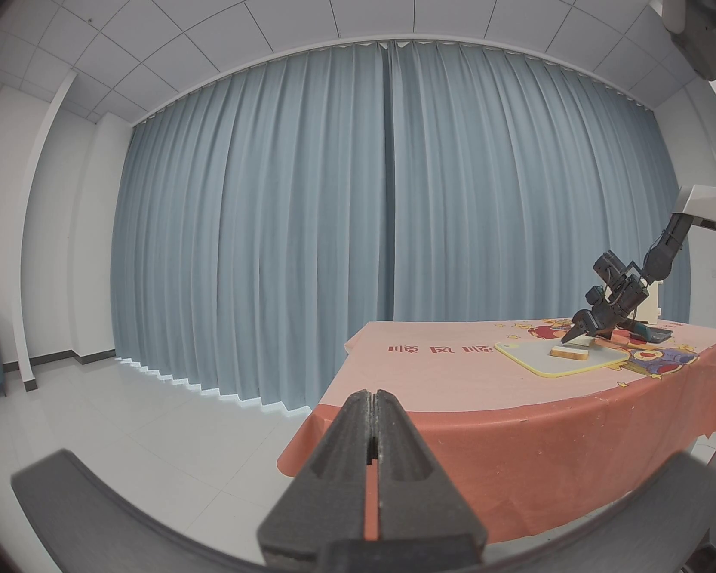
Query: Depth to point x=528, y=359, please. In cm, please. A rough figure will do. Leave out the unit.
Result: 35
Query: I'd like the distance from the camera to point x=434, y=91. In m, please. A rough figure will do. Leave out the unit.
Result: 1.22
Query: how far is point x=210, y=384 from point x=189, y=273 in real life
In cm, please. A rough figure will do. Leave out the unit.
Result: 86
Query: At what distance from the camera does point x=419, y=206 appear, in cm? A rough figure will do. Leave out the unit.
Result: 125
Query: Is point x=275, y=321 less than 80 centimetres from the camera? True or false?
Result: false
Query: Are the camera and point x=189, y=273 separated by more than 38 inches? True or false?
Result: true
